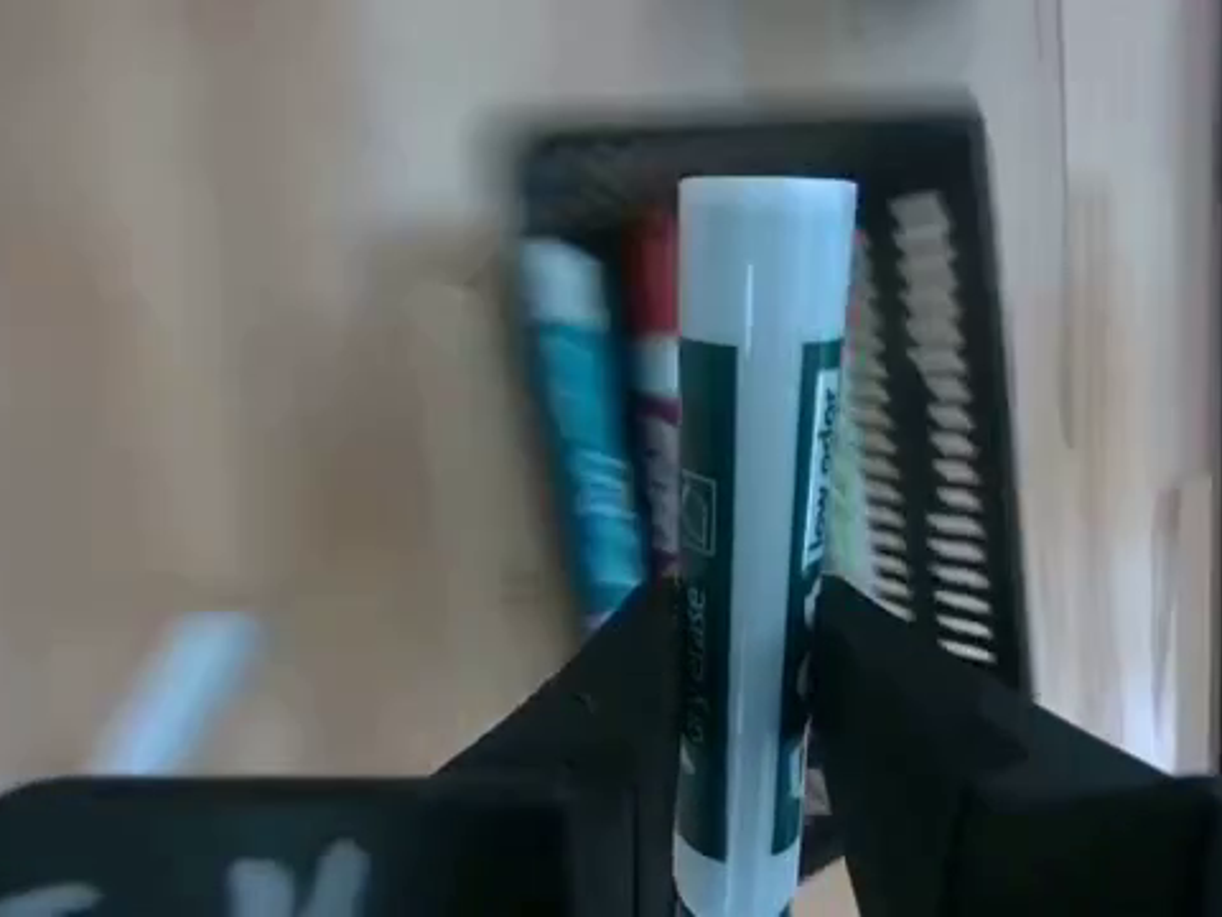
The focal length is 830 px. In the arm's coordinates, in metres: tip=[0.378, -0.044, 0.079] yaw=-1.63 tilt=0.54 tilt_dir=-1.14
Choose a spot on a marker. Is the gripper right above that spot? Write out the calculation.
Marker: pixel (744, 510)
Going straight down, the gripper lands at: (516, 499)
Offset right in the image ≈ -0.014 m, ignoring height (the point only appears right of the landing spot because of the viewpoint)
Offset up in the image ≈ 0.016 m
Image right, in the arm's axes = (cos(yaw), sin(yaw)) = (cos(-1.63), sin(-1.63)) = (-0.059, -0.998)
Image up, in the arm's axes = (-sin(yaw), cos(yaw)) = (0.998, -0.059)
Move = offset right × image right + offset up × image up = -0.014 × (-0.059, -0.998) + 0.016 × (0.998, -0.059) = (0.017, 0.013) m
New position = tip + move = (0.378, -0.044) + (0.017, 0.013) = (0.395, -0.031) m
Distance to move = √(0.017² + 0.013²) = 0.021 m
Lined up (within 0.02 m)? 0.021 ≥ 0.02, so no
